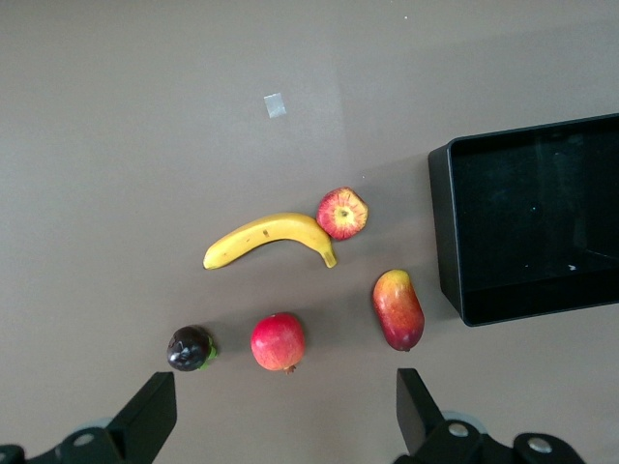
Which way should the small dark fruit at [190, 348] slide to get farther from the centre of the photo, right or left? left
For someone opposite the camera, to bring the apple closer to the small dark fruit at [190, 348], should I say move it to your left or right? right
Starting at the oval red-yellow fruit at [397, 308] and applying the offset to the curved yellow banana twice, on which side of the curved yellow banana do you land, left or right? left
Which would survive longer if the image were gradually cropped from the right: the oval red-yellow fruit at [397, 308] or the curved yellow banana? the curved yellow banana
